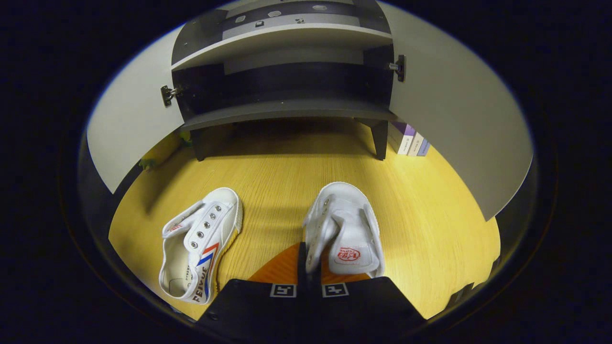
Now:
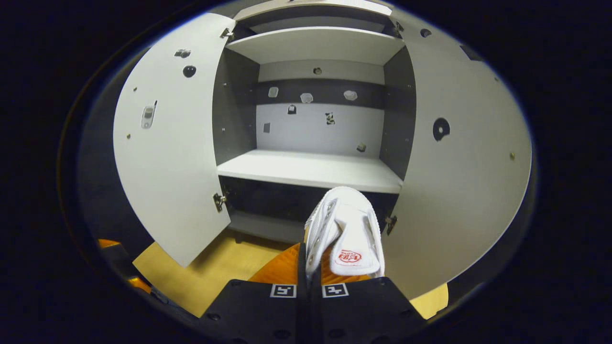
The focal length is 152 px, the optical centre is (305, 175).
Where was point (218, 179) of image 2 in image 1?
[171, 74]
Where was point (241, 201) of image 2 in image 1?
[201, 103]
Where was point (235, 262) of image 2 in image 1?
[192, 183]
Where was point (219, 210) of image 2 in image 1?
[167, 105]
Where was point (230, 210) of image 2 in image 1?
[185, 111]
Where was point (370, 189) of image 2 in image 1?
[353, 25]
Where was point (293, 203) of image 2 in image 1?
[265, 96]
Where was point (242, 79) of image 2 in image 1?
out of view
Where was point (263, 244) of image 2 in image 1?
[230, 154]
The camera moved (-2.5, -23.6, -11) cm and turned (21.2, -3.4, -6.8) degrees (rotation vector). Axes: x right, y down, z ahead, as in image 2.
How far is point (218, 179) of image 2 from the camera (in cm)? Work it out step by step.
Match in image 1: (171, 74)
Lens distortion: too large to triangulate
Depth by eye ≈ 37.4 cm
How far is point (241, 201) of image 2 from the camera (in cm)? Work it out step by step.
Match in image 1: (201, 103)
Lens distortion: too large to triangulate
Depth by eye ≈ 52.7 cm
